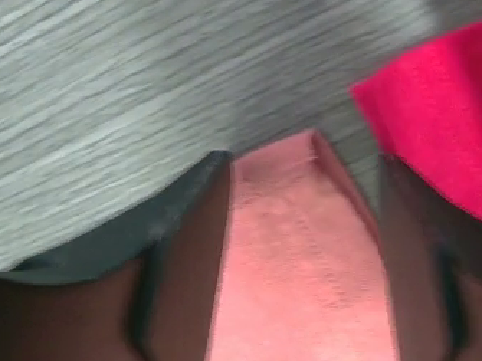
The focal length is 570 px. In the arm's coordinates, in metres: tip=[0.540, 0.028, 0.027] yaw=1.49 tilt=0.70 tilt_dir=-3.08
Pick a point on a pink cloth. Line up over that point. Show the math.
Pink cloth: at (301, 358)
Going straight down, the gripper lands at: (303, 160)
Offset right in the picture ~ -0.001 m
Offset up in the picture ~ -0.063 m
Picture right, in the arm's axes = (cos(yaw), sin(yaw)) = (cos(1.49), sin(1.49)) = (0.081, 0.997)
Picture up, in the arm's axes = (-sin(yaw), cos(yaw)) = (-0.997, 0.081)
Move = offset right * picture right + offset up * picture up = -0.001 * (0.081, 0.997) + (-0.063) * (-0.997, 0.081) = (0.063, -0.006) m
Goal = tip + move = (0.540, 0.028) + (0.063, -0.006) = (0.603, 0.022) m
Length of the move = sqrt(0.063**2 + (-0.006)**2) = 0.063 m
Already lined up (within 0.02 m)? 0.063 >= 0.02, so no
